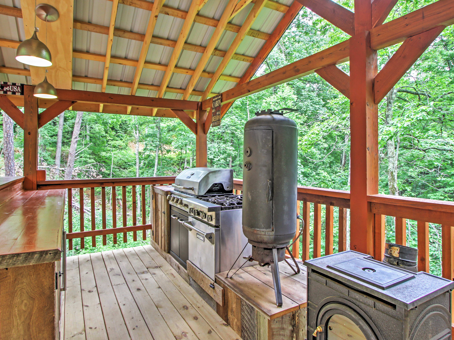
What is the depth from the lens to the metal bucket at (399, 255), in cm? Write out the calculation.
Edges: (384, 253), (417, 261)
True span across the view ~ 21.0 cm
Span in the image = sqrt((417 - 384)**2 + (261 - 253)**2) = 34 px
Focal length ~ 280 px
Depth = focal length * true span / span in the image = 280 * 21.0 / 34 = 172.9 cm
